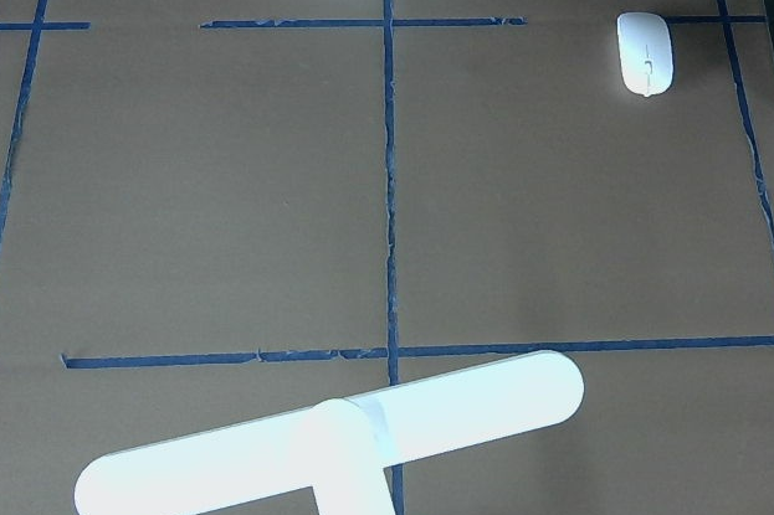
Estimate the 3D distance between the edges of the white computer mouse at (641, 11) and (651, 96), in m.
0.109
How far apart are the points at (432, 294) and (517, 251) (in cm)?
9.9
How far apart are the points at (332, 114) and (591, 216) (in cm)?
30.4
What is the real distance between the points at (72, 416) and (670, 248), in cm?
60.8
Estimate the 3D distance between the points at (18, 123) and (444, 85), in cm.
46.3
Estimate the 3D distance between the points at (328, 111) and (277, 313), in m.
0.242
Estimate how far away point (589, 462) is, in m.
0.804
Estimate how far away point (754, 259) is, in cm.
89.0
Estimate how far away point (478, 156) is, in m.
0.930
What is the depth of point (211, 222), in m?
0.884
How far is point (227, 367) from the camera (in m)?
0.818
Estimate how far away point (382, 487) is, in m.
0.437
